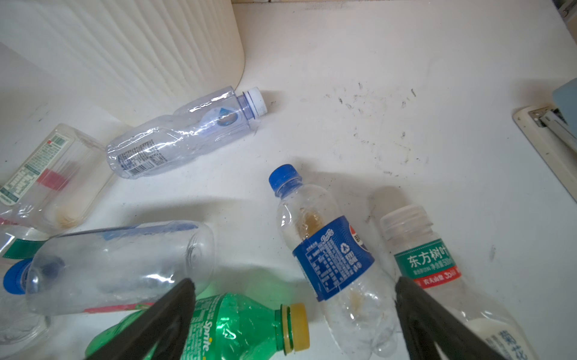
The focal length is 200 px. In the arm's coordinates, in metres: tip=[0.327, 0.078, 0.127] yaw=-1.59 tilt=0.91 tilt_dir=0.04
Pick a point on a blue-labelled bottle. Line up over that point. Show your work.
Blue-labelled bottle: pixel (353, 288)
Spot straight below the gripper: (303, 285)
Offset right in the image ≈ 0.037 m
Offset up in the image ≈ 0.000 m
Image right, in the arm's axes = (cos(yaw), sin(yaw)) = (cos(-1.59), sin(-1.59)) = (-0.019, -1.000)
Image up, in the arm's axes = (-sin(yaw), cos(yaw)) = (1.000, -0.019)
Move = offset right * image right + offset up * image up = 0.037 * (-0.019, -1.000) + 0.000 * (1.000, -0.019) = (-0.001, -0.037) m
Goal = tip + move = (0.327, 0.078) + (-0.001, -0.037) = (0.326, 0.041) m
Distance to move = sqrt((-0.001)^2 + (-0.037)^2) = 0.037 m
Lined up already (within 0.02 m)? 0.037 >= 0.02, so no
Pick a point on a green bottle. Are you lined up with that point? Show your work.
Green bottle: pixel (237, 329)
Spot straight below the gripper: (303, 285)
Offset right in the image ≈ -0.048 m
Offset up in the image ≈ -0.027 m
Image right, in the arm's axes = (cos(yaw), sin(yaw)) = (cos(-1.59), sin(-1.59)) = (-0.019, -1.000)
Image up, in the arm's axes = (-sin(yaw), cos(yaw)) = (1.000, -0.019)
Move = offset right * image right + offset up * image up = -0.048 * (-0.019, -1.000) + (-0.027) * (1.000, -0.019) = (-0.026, 0.049) m
Goal = tip + move = (0.327, 0.078) + (-0.026, 0.049) = (0.301, 0.127) m
Distance to move = sqrt((-0.026)^2 + 0.049^2) = 0.055 m
Lined up (within 0.02 m)? 0.055 >= 0.02, so no
